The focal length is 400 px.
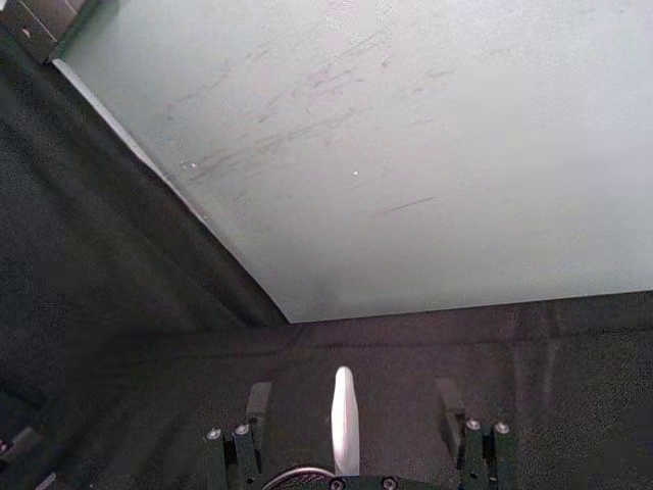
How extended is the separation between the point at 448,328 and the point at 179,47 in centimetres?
60.3

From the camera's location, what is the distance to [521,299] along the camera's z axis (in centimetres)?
75.8

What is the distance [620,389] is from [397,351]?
0.581 feet

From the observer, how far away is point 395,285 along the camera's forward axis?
0.854 metres

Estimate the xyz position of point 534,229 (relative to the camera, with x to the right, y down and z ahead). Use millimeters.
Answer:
(337, -27, 648)

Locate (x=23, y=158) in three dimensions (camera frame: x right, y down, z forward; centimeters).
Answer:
(-56.8, -16.4, 74.8)

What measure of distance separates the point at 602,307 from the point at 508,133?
33.0cm

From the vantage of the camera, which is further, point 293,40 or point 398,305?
point 398,305

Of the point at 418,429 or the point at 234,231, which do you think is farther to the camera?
the point at 234,231

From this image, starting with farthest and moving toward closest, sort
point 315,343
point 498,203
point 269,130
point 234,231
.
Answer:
1. point 234,231
2. point 269,130
3. point 498,203
4. point 315,343

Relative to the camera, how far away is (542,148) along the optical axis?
558 mm

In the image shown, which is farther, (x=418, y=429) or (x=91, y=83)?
(x=91, y=83)

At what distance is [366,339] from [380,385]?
0.058 m

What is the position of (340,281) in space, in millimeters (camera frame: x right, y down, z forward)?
(33, 80, 908)

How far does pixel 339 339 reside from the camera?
44.5 centimetres

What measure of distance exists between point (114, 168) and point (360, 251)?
20.90 inches

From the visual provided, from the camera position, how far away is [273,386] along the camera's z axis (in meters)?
0.451

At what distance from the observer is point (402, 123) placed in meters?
0.606

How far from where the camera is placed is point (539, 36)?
1.548 feet

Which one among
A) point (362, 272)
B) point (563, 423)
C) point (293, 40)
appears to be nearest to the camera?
point (563, 423)

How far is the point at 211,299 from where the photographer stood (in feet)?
3.224

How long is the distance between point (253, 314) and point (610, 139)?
805 millimetres

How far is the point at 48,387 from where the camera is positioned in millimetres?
800
